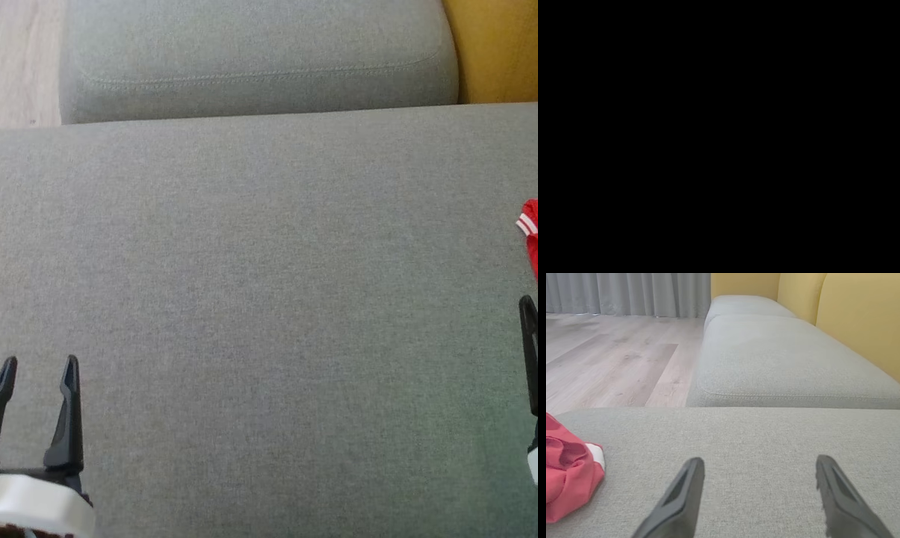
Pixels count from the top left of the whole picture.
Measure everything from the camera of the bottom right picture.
Q1. How far back from the lens is the point at (842, 273)?
(A) 1.3 metres (B) 0.2 metres (C) 0.4 metres (D) 0.7 metres
A1. A

Q2. Verify: the point at (823, 450) has smaller depth from the camera than the point at (663, 340).
(A) Yes (B) No
A2. A

Q3. How far into the scene is the point at (649, 303), counting from the camera?
(A) 0.8 metres (B) 1.7 metres (C) 3.8 metres
A3. C

Q4. camera to the point at (617, 413) longer than camera to the point at (587, 371)?
(A) No (B) Yes
A4. A

Q5. Find the real distance, not the image one, between the point at (842, 273) and the point at (617, 413).
(A) 1.2 metres (B) 0.3 metres (C) 0.6 metres
A5. A

Q6. What is the depth value of the point at (776, 352)?
(A) 0.8 metres (B) 3.9 metres (C) 1.8 metres (D) 0.4 metres
A6. A

Q7. Give an estimate of the distance between the point at (649, 303) and the point at (776, 352).
(A) 0.5 metres (B) 1.8 metres (C) 0.9 metres (D) 3.3 metres
A7. D

Q8. how far apart the point at (823, 450) and the point at (587, 371)
(A) 3.6 metres (B) 1.7 metres
A8. B

